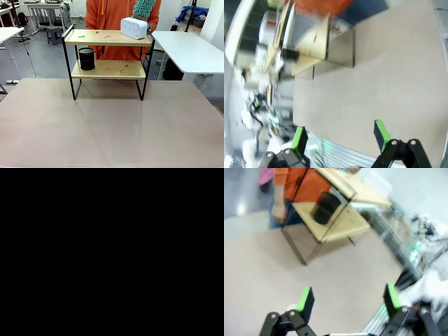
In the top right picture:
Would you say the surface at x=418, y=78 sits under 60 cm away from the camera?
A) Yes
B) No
A

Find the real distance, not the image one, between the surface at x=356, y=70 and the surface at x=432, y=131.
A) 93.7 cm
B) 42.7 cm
B

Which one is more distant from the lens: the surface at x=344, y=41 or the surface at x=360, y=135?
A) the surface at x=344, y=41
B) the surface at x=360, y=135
A

